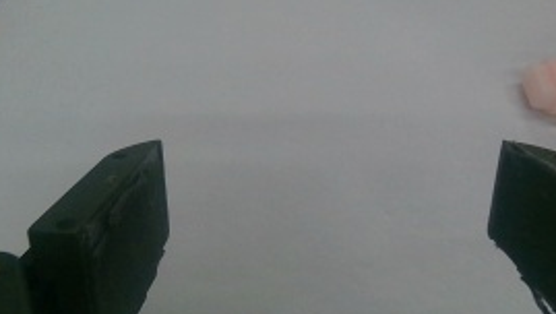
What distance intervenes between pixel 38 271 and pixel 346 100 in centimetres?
13.9

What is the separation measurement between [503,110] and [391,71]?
0.161 ft

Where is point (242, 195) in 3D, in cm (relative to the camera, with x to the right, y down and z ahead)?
(-1.2, 1.3, 15.4)

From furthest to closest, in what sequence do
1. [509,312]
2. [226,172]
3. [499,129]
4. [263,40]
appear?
[263,40]
[499,129]
[226,172]
[509,312]

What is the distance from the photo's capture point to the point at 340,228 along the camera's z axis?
0.149 m

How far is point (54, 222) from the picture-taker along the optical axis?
2.72 inches

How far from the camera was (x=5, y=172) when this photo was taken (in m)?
0.154

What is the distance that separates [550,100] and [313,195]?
0.105 m

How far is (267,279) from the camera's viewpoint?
5.38 inches

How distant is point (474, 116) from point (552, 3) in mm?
107

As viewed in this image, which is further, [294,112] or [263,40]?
[263,40]

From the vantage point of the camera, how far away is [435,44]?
21.0cm

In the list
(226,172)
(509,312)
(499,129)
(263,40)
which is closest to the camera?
(509,312)

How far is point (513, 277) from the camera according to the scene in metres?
0.142

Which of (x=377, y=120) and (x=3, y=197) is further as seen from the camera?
(x=377, y=120)

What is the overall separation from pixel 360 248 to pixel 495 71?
0.114 m

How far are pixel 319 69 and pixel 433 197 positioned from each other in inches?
2.91

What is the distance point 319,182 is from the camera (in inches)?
6.27

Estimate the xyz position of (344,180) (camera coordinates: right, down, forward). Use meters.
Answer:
(0.024, 0.008, 0.160)

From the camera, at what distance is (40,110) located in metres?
0.172

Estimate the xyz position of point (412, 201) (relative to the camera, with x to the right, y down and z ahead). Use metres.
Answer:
(0.047, 0.016, 0.157)

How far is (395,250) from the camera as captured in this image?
14.5cm

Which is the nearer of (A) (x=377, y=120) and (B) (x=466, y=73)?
(A) (x=377, y=120)
